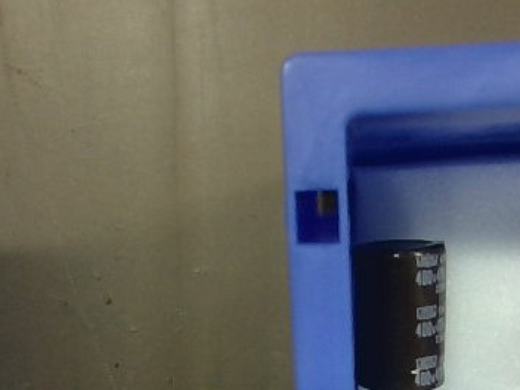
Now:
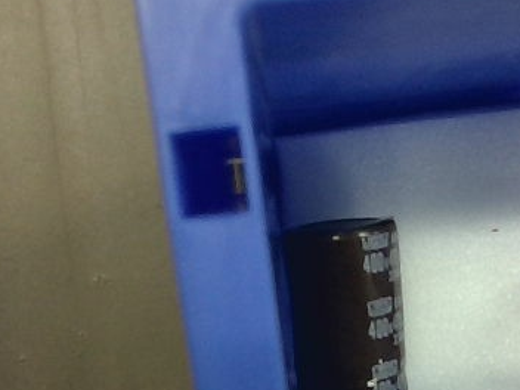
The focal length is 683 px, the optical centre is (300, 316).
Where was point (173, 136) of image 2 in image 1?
[296, 192]
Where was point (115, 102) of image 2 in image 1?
[227, 129]
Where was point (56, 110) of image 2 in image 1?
[179, 132]
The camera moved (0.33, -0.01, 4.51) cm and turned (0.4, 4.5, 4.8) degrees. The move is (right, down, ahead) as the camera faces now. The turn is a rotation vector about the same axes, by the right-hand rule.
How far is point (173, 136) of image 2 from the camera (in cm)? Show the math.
Same point in image 1: (296, 192)
Lens distortion: small
With the camera's turn undone = (296, 192) rotated by (-0.4, -4.5, -4.8) degrees = (232, 199)
Parallax in y = 199 - 136 = 63 px
Pixels from centre = 199 - 316 = -117 px
Depth = (focal length * move down - pixels from centre * move ahead) / parallax = (683 * (-0.01) - (-117) * 4.51) / 63 = (-6.83 - (-527.67)) / 63 = 520.84 / 63 = 8.3 cm
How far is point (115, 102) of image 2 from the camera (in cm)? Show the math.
Same point in image 1: (227, 129)
Lens distortion: small
With the camera's turn undone = (227, 129) rotated by (-0.4, -4.5, -4.8) degrees = (157, 141)
Parallax in x = 157 - 115 = 42 px
Pixels from centre = 157 - 300 = -143 px
Depth = (focal length * move right - pixels from centre * move ahead) / parallax = (683 * 0.33 - (-143) * 4.51) / 42 = (225.39 - (-644.93)) / 42 = 870.32 / 42 = 20.7 cm
